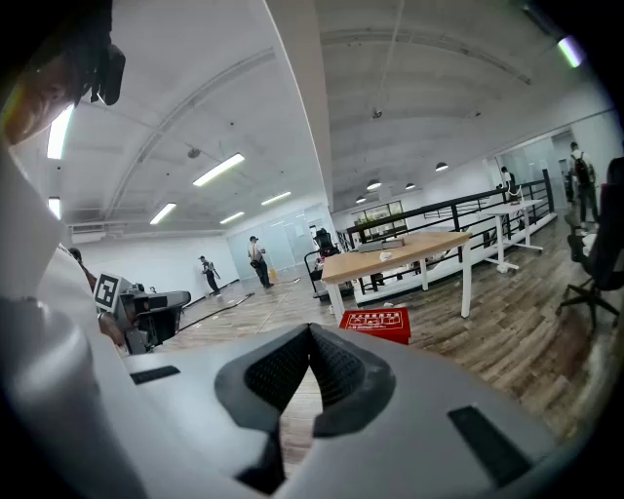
Any red box in view?
yes
From the camera's viewpoint, is the spot at pixel (176, 270) closer in than the spot at pixel (265, 214)?
yes
